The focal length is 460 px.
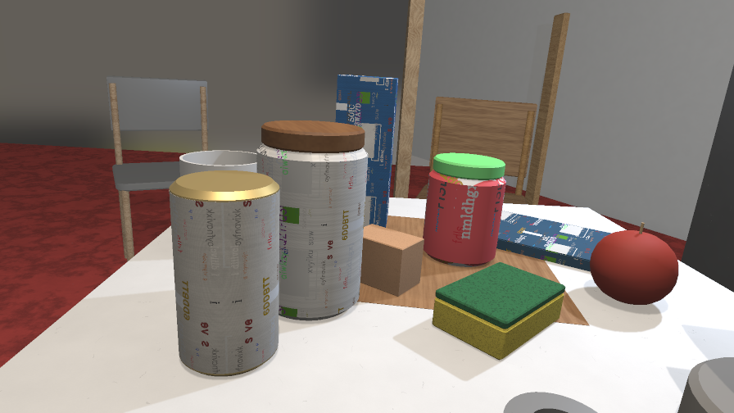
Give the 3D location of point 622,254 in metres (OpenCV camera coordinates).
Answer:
(0.225, 0.042, 0.407)

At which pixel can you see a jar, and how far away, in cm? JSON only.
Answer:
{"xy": [317, 213], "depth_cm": 33.7}

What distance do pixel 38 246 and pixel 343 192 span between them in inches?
100.96

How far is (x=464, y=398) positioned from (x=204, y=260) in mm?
181

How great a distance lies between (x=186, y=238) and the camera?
0.27m

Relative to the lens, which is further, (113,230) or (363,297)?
(113,230)

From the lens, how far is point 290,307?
35.8 centimetres

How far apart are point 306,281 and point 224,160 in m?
0.24

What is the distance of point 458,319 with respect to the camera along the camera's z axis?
0.35m

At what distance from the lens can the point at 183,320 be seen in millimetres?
288

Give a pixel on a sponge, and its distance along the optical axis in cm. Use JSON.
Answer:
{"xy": [497, 308], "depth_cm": 33.9}

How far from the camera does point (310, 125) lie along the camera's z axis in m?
0.36

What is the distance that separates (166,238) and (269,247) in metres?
0.28

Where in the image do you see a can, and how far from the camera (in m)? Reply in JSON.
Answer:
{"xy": [226, 270], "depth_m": 0.272}

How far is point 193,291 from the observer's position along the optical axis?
276 millimetres

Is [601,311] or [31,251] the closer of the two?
[601,311]

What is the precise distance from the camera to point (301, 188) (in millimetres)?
331

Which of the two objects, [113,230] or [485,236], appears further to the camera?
[113,230]

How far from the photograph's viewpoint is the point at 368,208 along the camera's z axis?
574 millimetres

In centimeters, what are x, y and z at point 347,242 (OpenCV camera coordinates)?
(-1.5, 2.7, 35.7)

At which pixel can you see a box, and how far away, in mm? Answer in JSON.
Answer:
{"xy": [391, 260], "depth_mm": 412}
